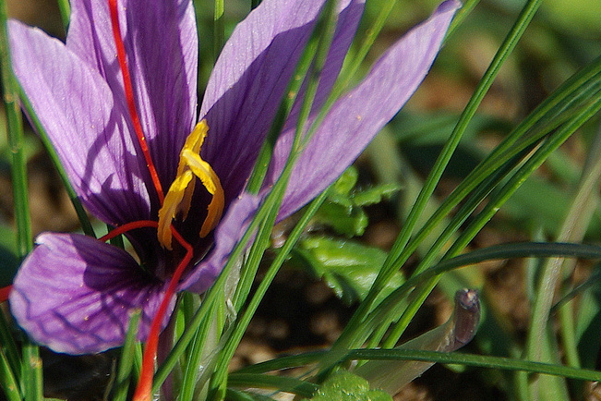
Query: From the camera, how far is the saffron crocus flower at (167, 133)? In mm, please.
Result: 148
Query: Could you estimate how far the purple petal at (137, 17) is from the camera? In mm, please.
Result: 145
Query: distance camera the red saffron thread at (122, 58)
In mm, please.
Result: 142
